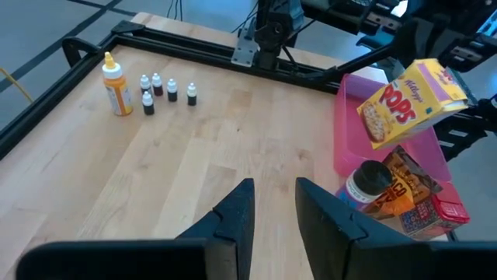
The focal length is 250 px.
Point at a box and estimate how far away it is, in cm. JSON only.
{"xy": [423, 96], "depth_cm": 28.1}
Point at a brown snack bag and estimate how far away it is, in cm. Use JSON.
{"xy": [413, 187], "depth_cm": 35.0}
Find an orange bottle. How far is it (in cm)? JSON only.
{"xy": [114, 80], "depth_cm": 40.8}
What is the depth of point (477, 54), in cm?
35.6
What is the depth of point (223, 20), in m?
2.373
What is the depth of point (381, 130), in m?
0.330
